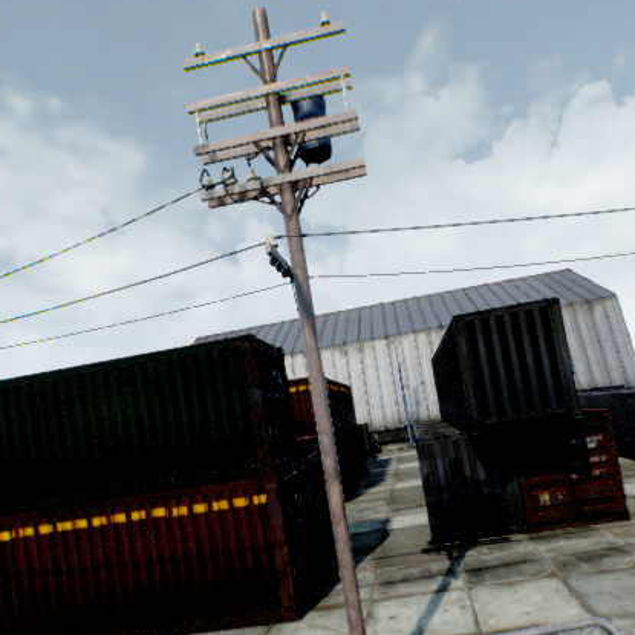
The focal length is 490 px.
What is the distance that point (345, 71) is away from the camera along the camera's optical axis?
23.9ft

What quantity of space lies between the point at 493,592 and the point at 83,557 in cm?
872

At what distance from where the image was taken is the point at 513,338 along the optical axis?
38.7 feet

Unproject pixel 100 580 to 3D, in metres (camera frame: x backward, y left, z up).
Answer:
(-10.27, 4.66, -5.71)

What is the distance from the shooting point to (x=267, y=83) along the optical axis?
7521 millimetres

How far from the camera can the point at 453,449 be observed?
1305cm

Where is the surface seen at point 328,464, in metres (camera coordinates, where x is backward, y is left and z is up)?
(-6.39, -0.16, -2.00)

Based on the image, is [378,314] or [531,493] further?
[378,314]

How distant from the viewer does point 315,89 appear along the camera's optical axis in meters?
7.61

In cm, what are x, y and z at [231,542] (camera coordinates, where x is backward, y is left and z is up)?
(-986, 178, -474)

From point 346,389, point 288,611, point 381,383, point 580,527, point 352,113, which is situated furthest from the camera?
point 381,383

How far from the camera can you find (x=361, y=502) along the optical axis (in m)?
21.0

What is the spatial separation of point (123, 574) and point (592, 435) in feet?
39.6

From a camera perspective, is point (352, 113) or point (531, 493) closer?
point (352, 113)

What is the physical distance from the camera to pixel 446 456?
42.9 feet

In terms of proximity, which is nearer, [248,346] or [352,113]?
[352,113]

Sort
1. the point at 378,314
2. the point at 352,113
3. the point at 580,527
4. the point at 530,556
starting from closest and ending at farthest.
the point at 352,113 < the point at 530,556 < the point at 580,527 < the point at 378,314

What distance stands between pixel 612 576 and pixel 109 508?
10502 mm

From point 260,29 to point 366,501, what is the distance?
731 inches

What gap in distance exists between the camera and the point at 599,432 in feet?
40.7

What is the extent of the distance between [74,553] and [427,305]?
168ft

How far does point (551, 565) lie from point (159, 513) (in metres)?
8.60

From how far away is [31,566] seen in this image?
10605mm
